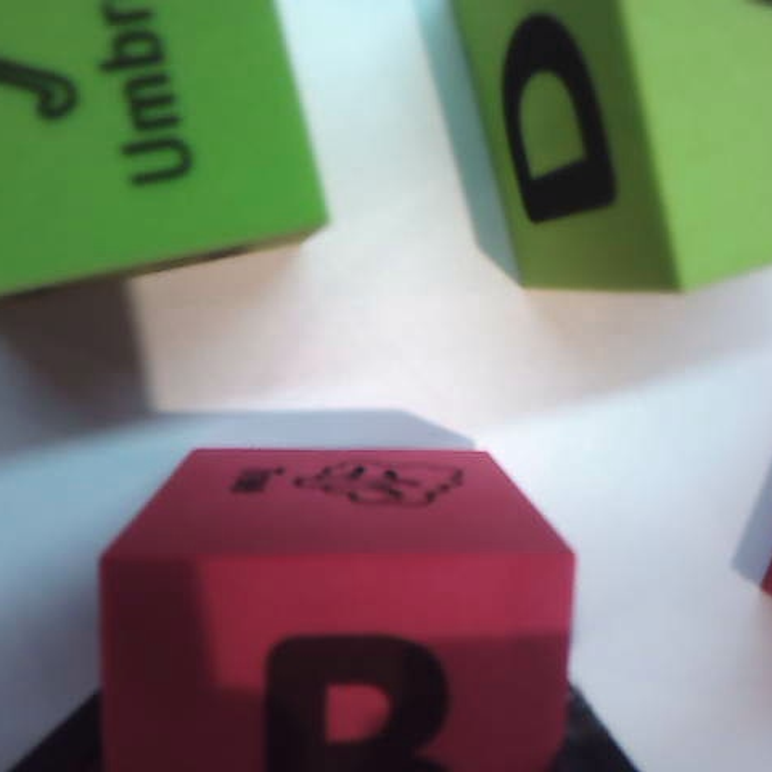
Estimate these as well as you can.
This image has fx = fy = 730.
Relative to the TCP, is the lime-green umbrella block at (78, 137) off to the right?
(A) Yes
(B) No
B
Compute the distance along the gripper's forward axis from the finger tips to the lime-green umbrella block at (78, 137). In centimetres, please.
0.6 centimetres
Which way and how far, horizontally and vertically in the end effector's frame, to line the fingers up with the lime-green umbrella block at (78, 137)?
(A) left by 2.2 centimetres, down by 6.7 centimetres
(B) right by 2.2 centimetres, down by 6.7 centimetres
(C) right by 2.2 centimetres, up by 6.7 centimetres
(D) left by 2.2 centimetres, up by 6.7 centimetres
D
